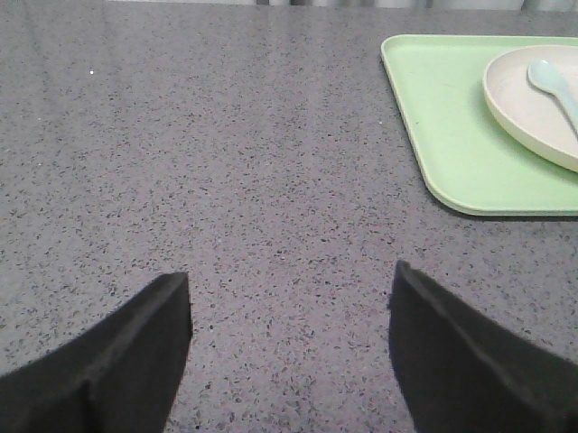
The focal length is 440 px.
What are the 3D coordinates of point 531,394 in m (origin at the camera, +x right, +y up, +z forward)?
(0.035, -0.029, 0.065)

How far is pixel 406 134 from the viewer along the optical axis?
38.8 centimetres

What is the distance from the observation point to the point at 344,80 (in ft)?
1.47

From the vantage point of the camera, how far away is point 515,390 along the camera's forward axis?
67mm

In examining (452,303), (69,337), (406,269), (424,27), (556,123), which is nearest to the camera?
(452,303)

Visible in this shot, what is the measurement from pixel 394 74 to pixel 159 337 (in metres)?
0.42

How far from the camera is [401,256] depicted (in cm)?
29.2

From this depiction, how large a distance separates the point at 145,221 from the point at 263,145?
11.7cm

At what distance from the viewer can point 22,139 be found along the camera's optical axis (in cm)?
36.8

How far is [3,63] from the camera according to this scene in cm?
45.3

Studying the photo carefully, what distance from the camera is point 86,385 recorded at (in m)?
0.07

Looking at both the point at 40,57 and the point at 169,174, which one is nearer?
the point at 169,174

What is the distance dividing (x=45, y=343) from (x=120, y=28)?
391mm

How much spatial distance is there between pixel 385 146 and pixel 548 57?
0.23 meters

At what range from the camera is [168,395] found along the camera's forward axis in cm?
10.0

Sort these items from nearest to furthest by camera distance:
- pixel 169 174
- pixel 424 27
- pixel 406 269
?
pixel 406 269
pixel 169 174
pixel 424 27

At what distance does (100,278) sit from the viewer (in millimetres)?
274

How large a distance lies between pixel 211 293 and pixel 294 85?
0.811 feet

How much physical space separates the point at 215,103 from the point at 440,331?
356 millimetres

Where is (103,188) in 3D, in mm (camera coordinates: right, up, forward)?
(-138, 6, 330)

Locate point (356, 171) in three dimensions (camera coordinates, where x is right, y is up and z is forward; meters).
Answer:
(0.053, 0.020, 0.351)

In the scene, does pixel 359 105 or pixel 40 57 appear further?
pixel 40 57

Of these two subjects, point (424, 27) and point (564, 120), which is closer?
point (564, 120)
